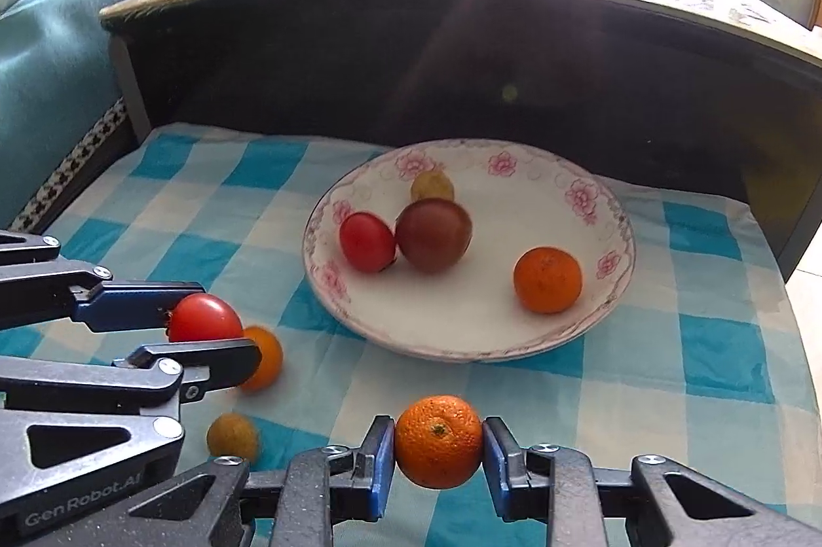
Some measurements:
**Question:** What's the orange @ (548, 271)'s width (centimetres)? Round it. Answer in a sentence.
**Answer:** From the image, the width of the orange @ (548, 271) is estimated at 4 centimetres.

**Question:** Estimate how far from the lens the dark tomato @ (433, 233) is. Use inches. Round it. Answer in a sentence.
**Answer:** The dark tomato @ (433, 233) has a depth from the camera of 10 inches.

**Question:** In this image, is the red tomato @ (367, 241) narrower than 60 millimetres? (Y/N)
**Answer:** Y

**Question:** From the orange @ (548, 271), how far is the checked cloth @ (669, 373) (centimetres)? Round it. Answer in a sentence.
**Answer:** The distance from the orange @ (548, 271) to the checked cloth @ (669, 373) is 8 centimetres.

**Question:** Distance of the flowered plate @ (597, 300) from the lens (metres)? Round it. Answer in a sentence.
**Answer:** The flowered plate @ (597, 300) appears at a camera distance of 0.23 metres.

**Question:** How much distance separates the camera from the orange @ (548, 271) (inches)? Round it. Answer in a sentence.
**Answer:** Looking through the camera, the orange @ (548, 271) is about 9 inches away.

